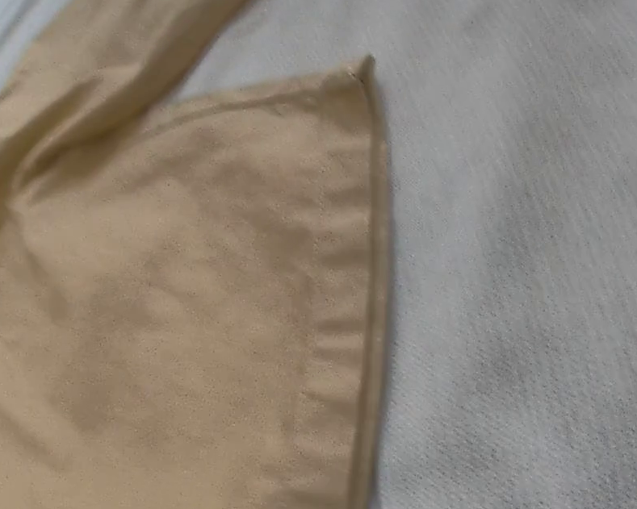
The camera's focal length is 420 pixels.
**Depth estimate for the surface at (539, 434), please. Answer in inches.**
3.9 in.

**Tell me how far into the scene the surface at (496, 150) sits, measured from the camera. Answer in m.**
0.132 m.

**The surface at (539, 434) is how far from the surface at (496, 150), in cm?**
8.7 cm.

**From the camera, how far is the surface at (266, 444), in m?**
0.130 m.

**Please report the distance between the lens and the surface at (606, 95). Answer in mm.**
121 mm.

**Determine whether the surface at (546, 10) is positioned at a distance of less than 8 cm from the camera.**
No.

